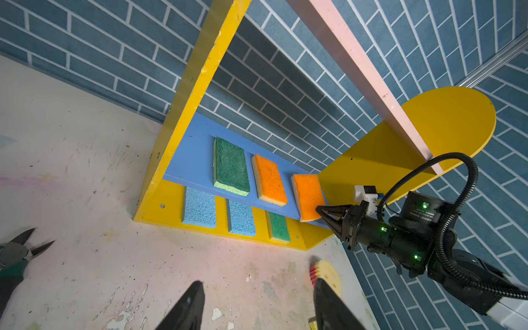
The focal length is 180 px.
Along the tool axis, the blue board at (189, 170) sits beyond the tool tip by twenty-three centimetres.
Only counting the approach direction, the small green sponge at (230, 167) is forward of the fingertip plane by twenty-seven centimetres.
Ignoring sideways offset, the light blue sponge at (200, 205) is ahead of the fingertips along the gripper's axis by thirty-one centimetres.
